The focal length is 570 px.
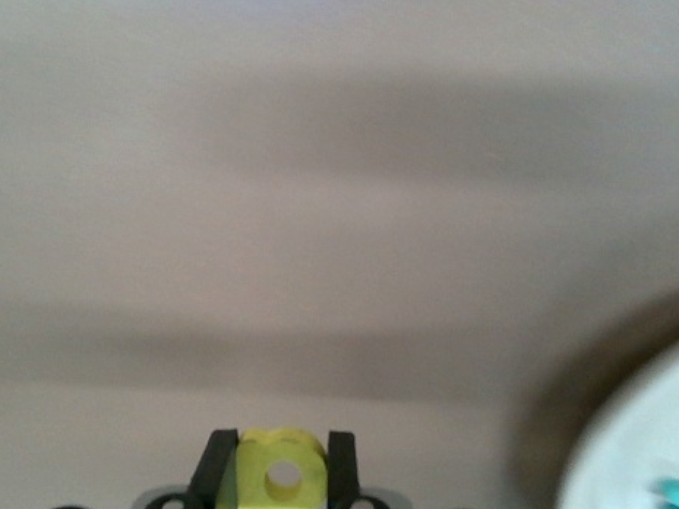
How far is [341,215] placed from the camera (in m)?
0.207

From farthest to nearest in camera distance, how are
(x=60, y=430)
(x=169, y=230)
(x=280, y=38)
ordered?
(x=60, y=430), (x=169, y=230), (x=280, y=38)

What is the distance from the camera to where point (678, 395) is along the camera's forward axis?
23.4 centimetres

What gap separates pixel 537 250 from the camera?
216mm

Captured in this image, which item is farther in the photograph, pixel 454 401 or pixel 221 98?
pixel 454 401

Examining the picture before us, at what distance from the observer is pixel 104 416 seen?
233 millimetres

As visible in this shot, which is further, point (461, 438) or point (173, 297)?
point (461, 438)

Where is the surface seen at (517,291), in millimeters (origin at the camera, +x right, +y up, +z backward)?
(69, -15, -222)

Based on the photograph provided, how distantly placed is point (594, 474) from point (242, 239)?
0.575 feet

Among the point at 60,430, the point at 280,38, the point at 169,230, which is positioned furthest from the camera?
the point at 60,430

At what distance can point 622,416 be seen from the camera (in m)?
0.217

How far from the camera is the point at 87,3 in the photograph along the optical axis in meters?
0.177

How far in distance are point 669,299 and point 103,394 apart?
0.759 ft

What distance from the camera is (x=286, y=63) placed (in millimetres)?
187

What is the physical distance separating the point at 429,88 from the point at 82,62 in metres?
0.115

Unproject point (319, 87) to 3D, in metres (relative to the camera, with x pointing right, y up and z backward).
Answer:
(-0.007, 0.056, -0.190)

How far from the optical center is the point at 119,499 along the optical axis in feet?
0.820

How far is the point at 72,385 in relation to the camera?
22.7 cm

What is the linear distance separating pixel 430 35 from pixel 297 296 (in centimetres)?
10.4

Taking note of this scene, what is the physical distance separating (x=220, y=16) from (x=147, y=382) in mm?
143

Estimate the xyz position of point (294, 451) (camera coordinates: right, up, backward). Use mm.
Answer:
(-12, -53, -150)

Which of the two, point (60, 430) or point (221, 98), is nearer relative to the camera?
point (221, 98)

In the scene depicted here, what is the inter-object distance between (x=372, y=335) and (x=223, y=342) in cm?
5.9
